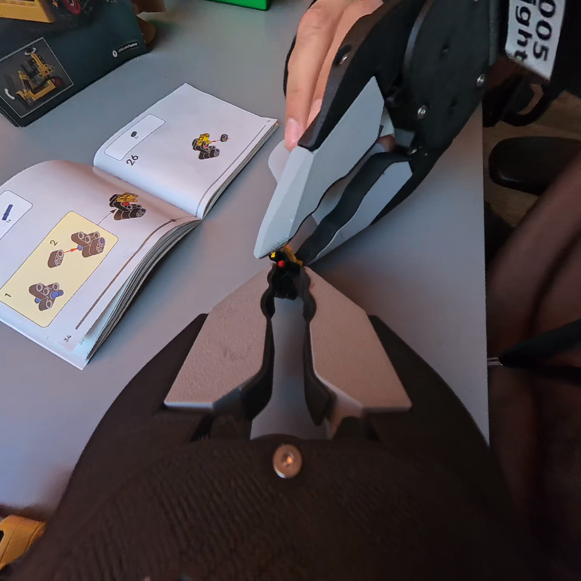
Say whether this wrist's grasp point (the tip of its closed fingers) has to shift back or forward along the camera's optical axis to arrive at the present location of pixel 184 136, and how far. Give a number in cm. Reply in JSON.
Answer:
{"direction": "forward", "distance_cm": 5.1}

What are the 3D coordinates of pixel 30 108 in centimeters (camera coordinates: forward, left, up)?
(19.8, 21.1, 14.8)

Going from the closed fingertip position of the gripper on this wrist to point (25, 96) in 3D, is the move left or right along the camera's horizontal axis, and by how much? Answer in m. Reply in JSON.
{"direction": "left", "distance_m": 0.208}

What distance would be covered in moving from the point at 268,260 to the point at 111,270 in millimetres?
95

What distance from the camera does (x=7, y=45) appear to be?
0.171 metres

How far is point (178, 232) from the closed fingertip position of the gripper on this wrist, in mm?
80

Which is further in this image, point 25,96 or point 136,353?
point 25,96

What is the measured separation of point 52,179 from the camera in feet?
0.513

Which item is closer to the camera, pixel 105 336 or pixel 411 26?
pixel 411 26

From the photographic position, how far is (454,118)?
0.456 feet

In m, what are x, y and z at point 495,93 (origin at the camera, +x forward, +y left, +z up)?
(0.707, -0.594, 0.571)

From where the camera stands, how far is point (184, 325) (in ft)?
0.510

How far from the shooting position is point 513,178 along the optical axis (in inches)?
11.35

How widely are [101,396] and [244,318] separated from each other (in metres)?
0.113

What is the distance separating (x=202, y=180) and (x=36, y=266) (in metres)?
0.115

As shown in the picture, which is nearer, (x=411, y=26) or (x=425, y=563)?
(x=425, y=563)

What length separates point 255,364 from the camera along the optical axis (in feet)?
0.245

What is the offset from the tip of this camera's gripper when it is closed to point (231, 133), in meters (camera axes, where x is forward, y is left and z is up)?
(0.059, 0.050, 0.121)

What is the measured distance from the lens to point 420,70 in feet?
0.365

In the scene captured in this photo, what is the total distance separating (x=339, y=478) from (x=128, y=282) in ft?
0.486

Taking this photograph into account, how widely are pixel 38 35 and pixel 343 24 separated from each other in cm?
22.8

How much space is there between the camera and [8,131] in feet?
0.652

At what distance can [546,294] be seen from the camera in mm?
193

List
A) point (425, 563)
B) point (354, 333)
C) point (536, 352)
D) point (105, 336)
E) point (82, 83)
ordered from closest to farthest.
point (425, 563), point (354, 333), point (105, 336), point (536, 352), point (82, 83)

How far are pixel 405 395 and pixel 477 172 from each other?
24.4cm

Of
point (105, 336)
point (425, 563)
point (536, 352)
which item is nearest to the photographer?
point (425, 563)

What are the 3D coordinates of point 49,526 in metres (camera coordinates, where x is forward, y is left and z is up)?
(0.045, 0.044, -0.043)
